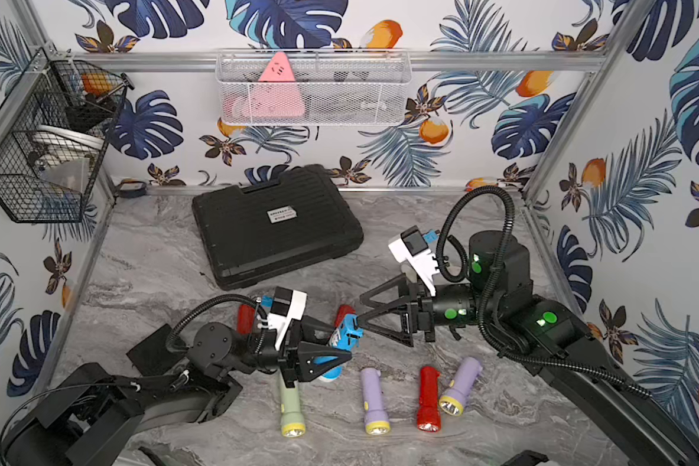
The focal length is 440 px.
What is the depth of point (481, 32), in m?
0.921
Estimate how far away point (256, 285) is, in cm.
103.7
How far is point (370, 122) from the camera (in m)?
0.936
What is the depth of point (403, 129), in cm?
112.8
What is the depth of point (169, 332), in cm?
91.3
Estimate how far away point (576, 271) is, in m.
1.079
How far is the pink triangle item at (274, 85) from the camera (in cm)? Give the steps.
Endpoints: (274, 52), (274, 118)
True size ≈ 13.1 cm
Size in pixels = 118 − 52 = 66 px
Depth = focal length × true size / size in pixels = 440 × 13.1 / 66 = 87.3 cm
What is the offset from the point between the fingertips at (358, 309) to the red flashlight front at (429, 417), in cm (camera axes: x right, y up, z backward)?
15.7, -23.1, -17.7
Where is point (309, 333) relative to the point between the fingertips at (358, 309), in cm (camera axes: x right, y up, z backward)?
-7.1, -4.4, -3.9
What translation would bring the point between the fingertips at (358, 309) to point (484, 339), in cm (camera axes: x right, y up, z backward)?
14.4, -2.4, 9.4
